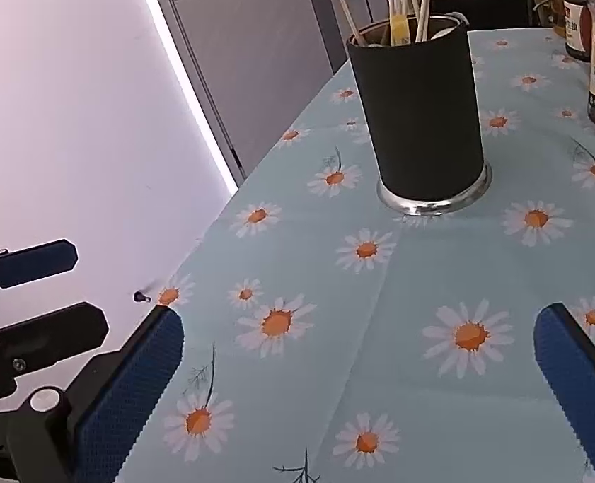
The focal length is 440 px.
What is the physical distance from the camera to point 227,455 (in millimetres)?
279

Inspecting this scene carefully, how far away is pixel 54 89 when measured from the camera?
1.284 meters

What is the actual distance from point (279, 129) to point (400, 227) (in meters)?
1.467

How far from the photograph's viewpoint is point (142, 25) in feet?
5.055

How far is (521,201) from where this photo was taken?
36.2cm

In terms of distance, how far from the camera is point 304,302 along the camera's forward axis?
367 mm

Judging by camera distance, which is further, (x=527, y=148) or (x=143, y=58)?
(x=143, y=58)

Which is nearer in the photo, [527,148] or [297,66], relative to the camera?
[527,148]

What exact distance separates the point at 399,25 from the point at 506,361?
306mm

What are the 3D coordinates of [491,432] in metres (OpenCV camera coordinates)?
(0.113, 0.120, 0.228)

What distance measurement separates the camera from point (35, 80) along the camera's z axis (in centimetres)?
121.4

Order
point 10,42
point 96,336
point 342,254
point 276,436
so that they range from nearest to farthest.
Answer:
point 96,336 → point 276,436 → point 342,254 → point 10,42

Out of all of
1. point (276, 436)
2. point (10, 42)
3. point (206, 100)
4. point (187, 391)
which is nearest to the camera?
point (276, 436)

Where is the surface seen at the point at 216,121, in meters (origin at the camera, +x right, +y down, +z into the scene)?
(-0.375, -0.531, 1.887)

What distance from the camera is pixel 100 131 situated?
58.42 inches

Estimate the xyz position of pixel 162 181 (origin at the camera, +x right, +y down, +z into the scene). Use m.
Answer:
(-0.578, -0.242, 1.777)

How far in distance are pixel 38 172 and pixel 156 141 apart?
55.6 cm

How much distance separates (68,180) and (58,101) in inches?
11.07

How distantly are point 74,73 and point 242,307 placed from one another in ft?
4.536

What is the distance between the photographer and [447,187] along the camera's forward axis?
0.382 meters

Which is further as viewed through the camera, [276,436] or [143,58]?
[143,58]

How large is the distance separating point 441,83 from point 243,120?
5.234ft

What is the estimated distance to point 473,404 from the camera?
24.7 centimetres
